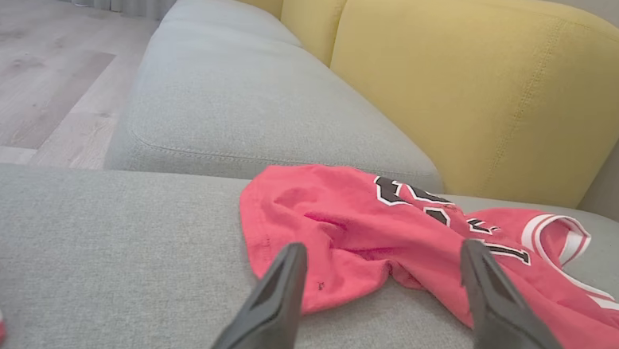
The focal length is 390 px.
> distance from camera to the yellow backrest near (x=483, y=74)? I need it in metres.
About 0.72 metres.
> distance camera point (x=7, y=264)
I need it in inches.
10 inches from the camera.
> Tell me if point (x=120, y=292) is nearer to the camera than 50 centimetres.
Yes
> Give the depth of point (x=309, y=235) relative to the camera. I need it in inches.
About 12 inches.
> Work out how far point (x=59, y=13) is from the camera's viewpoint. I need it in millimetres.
It's roughly 2925 millimetres from the lens.
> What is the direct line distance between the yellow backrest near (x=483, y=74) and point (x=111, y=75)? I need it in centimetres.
I'd say 173 centimetres.
